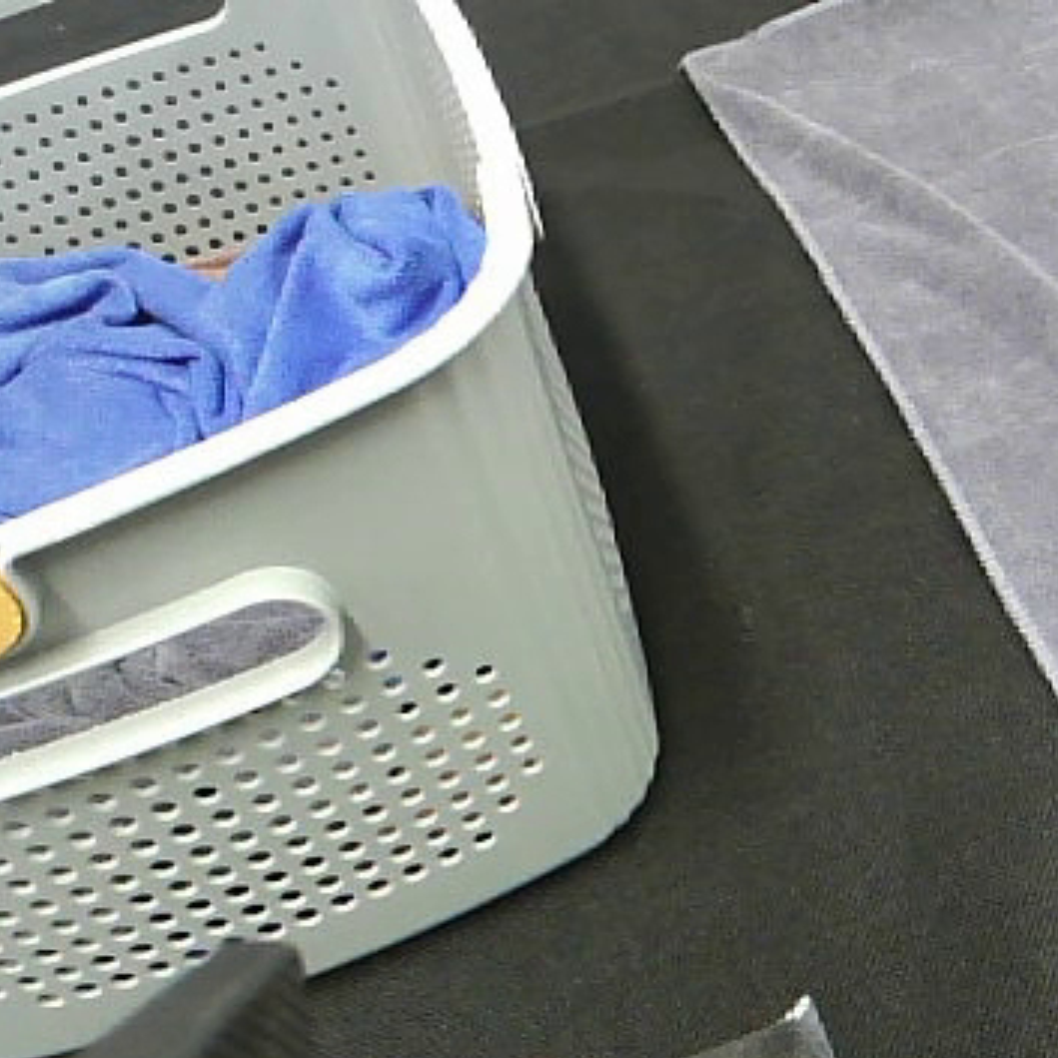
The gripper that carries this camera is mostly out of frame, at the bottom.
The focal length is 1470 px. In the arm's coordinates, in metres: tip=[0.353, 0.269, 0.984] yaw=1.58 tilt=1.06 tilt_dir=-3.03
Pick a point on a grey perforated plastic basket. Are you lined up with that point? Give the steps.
Grey perforated plastic basket: pixel (340, 795)
Spot straight below the gripper: below the picture
Offset right in the picture ~ -0.132 m
Offset up in the picture ~ 0.160 m
Picture right, in the arm's axes = (cos(yaw), sin(yaw)) = (cos(1.58), sin(1.58)) = (-0.009, 1.000)
Picture up, in the arm's axes = (-sin(yaw), cos(yaw)) = (-1.000, -0.009)
Move = offset right * picture right + offset up * picture up = -0.132 * (-0.009, 1.000) + 0.160 * (-1.000, -0.009) = (-0.159, -0.133) m
Goal = tip + move = (0.353, 0.269) + (-0.159, -0.133) = (0.194, 0.136) m
Distance to move = sqrt((-0.159)**2 + (-0.133)**2) = 0.207 m
Lined up (within 0.02 m)? 0.207 >= 0.02, so no
